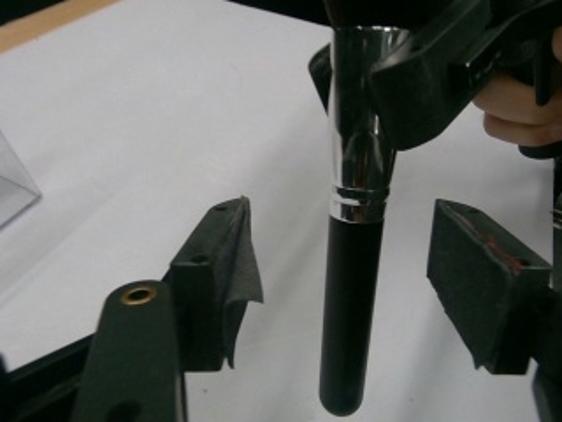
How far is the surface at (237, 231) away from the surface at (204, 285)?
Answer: 0.022 m
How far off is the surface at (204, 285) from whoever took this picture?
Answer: 0.073 m
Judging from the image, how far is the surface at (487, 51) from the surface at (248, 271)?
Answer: 0.082 m
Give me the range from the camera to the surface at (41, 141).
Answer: 0.295 m
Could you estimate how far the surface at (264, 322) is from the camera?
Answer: 0.203 m
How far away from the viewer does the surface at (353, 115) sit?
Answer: 0.094 m
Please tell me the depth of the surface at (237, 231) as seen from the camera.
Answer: 0.092 m
